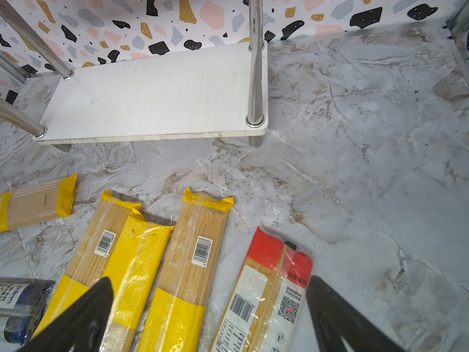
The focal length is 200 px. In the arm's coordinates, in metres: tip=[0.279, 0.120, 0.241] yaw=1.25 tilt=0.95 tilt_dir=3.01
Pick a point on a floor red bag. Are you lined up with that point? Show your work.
Floor red bag: at (265, 292)
Where the gripper would land if lowered straight down: (244, 280)
Error right in the image ~ 0.027 m
Error up in the image ~ -0.013 m
Image right, in the arm's axes = (cos(yaw), sin(yaw)) = (cos(1.25), sin(1.25)) = (0.315, 0.949)
Image up, in the arm's axes = (-sin(yaw), cos(yaw)) = (-0.949, 0.315)
Move = error right * image right + error up * image up = 0.027 * (0.315, 0.949) + (-0.013) * (-0.949, 0.315) = (0.021, 0.022) m
New position = tip + move = (0.279, 0.120) + (0.021, 0.022) = (0.300, 0.142) m
Distance to move = sqrt(0.021**2 + 0.022**2) = 0.030 m
Lined up (within 0.02 m)? 0.030 >= 0.02, so no
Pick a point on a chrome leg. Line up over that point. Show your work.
Chrome leg: at (256, 76)
Where the gripper would land if lowered straight down: (244, 280)
Error right in the image ~ 0.042 m
Error up in the image ~ 0.205 m
Image right, in the arm's axes = (cos(yaw), sin(yaw)) = (cos(1.25), sin(1.25)) = (0.315, 0.949)
Image up, in the arm's axes = (-sin(yaw), cos(yaw)) = (-0.949, 0.315)
Move = error right * image right + error up * image up = 0.042 * (0.315, 0.949) + 0.205 * (-0.949, 0.315) = (-0.181, 0.104) m
New position = tip + move = (0.279, 0.120) + (-0.181, 0.104) = (0.098, 0.224) m
Distance to move = sqrt((-0.181)**2 + 0.104**2) = 0.209 m
Already lined up (within 0.02 m)? 0.209 >= 0.02, so no
